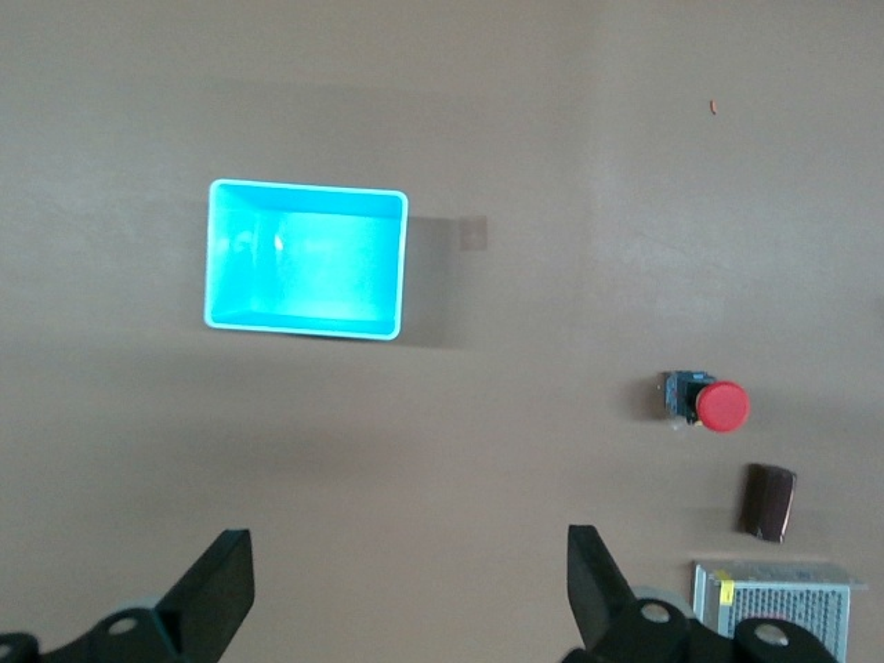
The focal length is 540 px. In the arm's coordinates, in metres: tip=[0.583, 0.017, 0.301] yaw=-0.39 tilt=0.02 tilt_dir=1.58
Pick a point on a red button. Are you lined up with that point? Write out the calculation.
Red button: pixel (723, 401)
Where the gripper would land: (437, 381)
Offset right in the picture ≈ 0.217 m
Offset up in the picture ≈ -0.007 m
Picture right, in the arm's axes = (cos(yaw), sin(yaw)) = (cos(-0.39), sin(-0.39)) = (0.925, -0.380)
Picture up, in the arm's axes = (-sin(yaw), cos(yaw)) = (0.380, 0.925)
Move = offset right · picture right + offset up · picture up = 0.217 · (0.925, -0.380) + (-0.007) · (0.380, 0.925) = (0.198, -0.089) m
New position = tip + move = (0.583, 0.017) + (0.198, -0.089) = (0.781, -0.072) m
Length of the move = √(0.198² + (-0.089)²) = 0.217 m
Lined up (within 0.02 m)? 0.217 ≥ 0.02, so no
